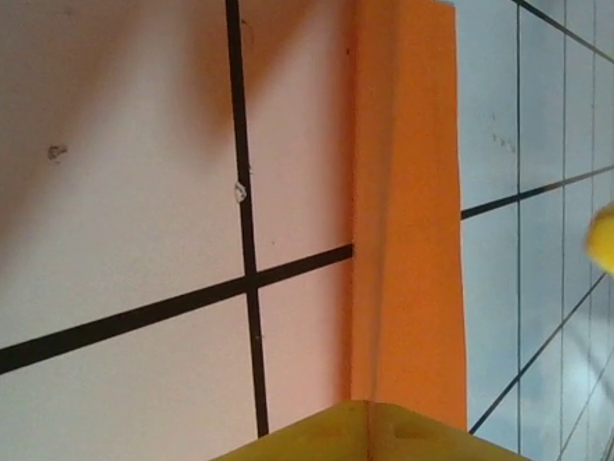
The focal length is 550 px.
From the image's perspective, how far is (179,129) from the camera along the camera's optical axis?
0.111 metres

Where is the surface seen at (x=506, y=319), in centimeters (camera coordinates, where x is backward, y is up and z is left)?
(-27.5, -4.6, -10.3)

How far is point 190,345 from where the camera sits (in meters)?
0.115

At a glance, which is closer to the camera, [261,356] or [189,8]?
[189,8]

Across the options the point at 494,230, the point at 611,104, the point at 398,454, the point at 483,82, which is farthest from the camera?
the point at 611,104

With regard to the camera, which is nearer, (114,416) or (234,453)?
(234,453)

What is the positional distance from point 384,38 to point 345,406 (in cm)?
12.0

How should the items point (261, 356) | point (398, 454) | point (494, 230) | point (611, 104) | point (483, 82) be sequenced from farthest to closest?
1. point (611, 104)
2. point (494, 230)
3. point (483, 82)
4. point (261, 356)
5. point (398, 454)

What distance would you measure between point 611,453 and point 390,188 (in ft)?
1.954

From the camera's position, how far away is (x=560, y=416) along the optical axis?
0.382 m

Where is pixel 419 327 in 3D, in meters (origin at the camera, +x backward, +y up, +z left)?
(-0.194, -0.035, -0.040)

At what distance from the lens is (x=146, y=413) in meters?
0.108

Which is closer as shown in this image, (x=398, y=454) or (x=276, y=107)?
(x=398, y=454)

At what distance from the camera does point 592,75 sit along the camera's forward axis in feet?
1.372

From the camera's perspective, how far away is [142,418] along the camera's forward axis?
0.351 ft

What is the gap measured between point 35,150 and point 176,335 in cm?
4.4

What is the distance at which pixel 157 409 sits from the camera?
0.110m

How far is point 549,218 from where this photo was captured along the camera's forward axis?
333mm

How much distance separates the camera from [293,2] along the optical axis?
13.5cm

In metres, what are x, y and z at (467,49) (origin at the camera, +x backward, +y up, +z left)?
(-0.220, 0.075, -0.066)

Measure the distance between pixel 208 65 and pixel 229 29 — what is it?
1.1cm

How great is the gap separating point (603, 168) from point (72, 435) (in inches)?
19.56

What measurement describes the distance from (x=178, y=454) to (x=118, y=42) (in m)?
0.081
